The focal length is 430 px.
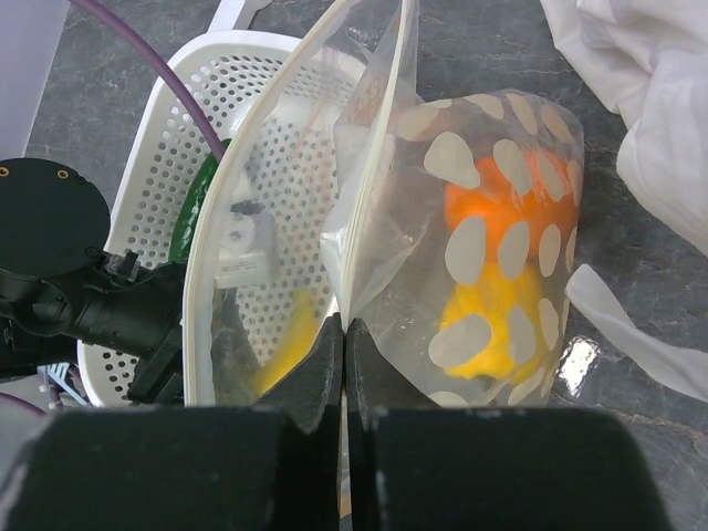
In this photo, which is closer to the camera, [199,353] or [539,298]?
[199,353]

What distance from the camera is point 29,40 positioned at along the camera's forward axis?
590 mm

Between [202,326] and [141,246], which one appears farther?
[141,246]

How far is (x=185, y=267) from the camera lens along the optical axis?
0.300 metres

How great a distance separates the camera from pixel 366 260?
0.155m

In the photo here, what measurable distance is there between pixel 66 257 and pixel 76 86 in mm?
486

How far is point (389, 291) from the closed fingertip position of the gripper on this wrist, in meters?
0.037

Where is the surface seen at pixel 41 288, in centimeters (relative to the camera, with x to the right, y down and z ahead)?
(-15.1, 1.0, 20.8)

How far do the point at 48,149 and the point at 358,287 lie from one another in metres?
0.616

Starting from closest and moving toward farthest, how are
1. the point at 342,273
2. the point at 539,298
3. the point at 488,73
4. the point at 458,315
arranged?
the point at 342,273, the point at 458,315, the point at 539,298, the point at 488,73

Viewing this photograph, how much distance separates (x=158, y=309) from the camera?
26.8 centimetres

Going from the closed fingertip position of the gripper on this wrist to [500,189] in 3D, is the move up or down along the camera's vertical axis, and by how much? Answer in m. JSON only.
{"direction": "up", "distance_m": 0.060}

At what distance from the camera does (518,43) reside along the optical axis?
341mm

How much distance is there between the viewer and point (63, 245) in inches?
7.65

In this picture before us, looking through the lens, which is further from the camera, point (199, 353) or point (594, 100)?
point (594, 100)

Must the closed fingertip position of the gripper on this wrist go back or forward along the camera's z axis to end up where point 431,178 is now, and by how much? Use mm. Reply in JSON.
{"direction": "forward", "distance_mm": 49}

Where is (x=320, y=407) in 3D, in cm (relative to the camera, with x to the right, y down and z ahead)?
(-0.6, 2.4, 7.5)

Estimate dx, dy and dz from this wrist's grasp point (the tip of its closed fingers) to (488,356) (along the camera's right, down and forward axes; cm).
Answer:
(7.1, 2.5, 6.9)

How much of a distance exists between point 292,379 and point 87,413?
5.9cm

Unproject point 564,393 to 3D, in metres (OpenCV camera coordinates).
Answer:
(0.158, 0.094, 0.318)

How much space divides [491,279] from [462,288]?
0.065 ft

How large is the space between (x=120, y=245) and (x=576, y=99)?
16.13 inches

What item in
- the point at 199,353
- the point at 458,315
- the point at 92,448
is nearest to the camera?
the point at 92,448

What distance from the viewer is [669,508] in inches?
11.43

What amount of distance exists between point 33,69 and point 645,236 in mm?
757

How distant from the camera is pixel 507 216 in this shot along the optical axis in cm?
22.4

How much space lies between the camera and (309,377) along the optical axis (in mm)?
92
